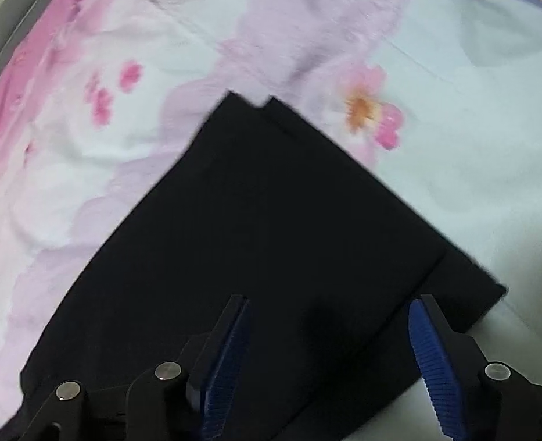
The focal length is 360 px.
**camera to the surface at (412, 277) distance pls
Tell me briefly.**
About 5.2 inches.

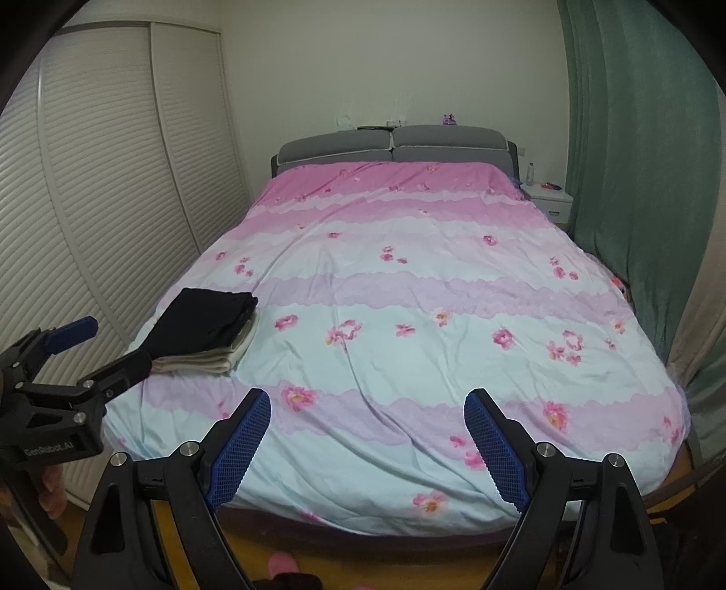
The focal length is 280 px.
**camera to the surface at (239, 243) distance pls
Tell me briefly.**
About 44.8 inches.

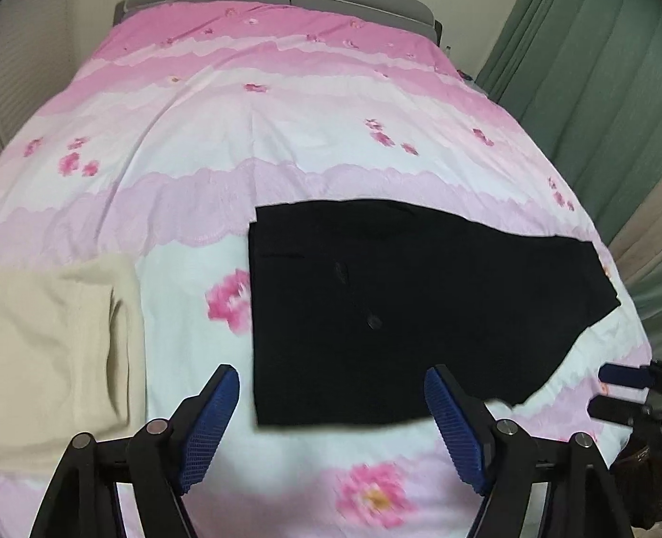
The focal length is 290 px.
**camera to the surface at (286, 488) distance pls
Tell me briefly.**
About 8.1 inches.

